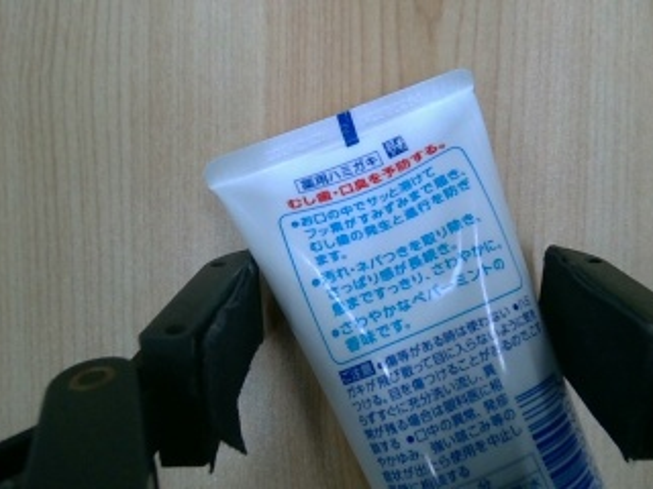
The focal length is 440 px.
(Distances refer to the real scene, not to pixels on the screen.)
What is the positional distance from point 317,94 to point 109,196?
0.180ft

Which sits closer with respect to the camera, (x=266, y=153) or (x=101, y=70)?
(x=266, y=153)

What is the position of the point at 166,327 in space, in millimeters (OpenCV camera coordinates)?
(-23, 12, 66)

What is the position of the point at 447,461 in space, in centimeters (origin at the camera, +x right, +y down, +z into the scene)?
(2.4, 4.3, 8.6)

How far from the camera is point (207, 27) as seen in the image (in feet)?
0.349

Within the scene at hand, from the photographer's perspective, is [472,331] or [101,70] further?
[101,70]

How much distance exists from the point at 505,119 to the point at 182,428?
0.093 metres

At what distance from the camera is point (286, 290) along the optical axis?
0.079 metres

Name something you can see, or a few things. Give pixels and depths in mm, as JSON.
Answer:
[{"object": "white toothpaste tube", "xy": [392, 253], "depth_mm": 75}, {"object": "wooden table", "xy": [86, 123], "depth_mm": 109}]

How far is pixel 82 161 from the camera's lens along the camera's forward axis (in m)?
0.109

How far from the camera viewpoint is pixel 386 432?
0.088 m

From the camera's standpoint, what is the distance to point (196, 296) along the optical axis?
2.93 inches

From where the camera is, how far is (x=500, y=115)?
10.3 cm

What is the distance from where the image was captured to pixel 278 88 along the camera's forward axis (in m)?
0.106

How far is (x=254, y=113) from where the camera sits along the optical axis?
0.349ft

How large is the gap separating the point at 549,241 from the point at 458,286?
0.144 feet

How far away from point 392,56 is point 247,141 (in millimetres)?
40
